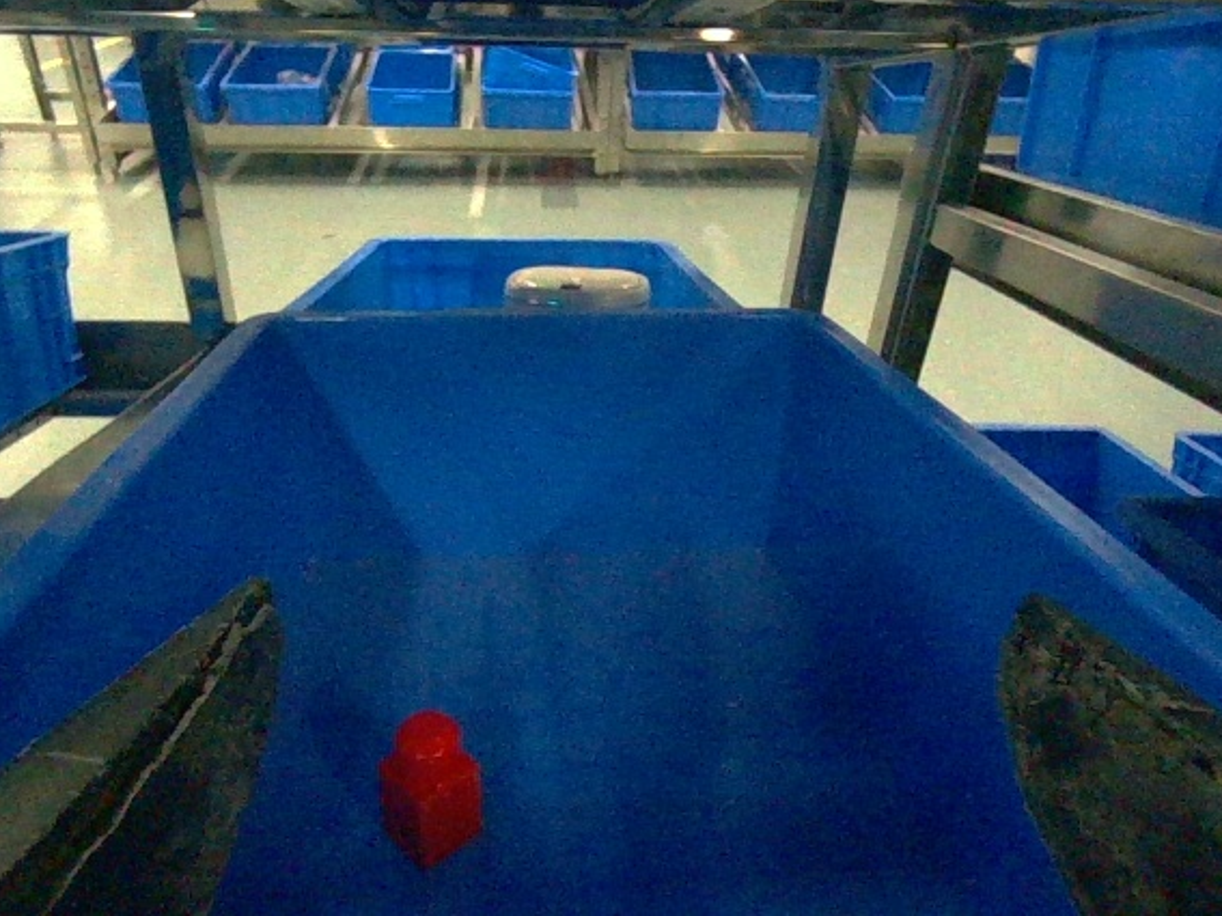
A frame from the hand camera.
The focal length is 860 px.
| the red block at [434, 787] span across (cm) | 4.5 |
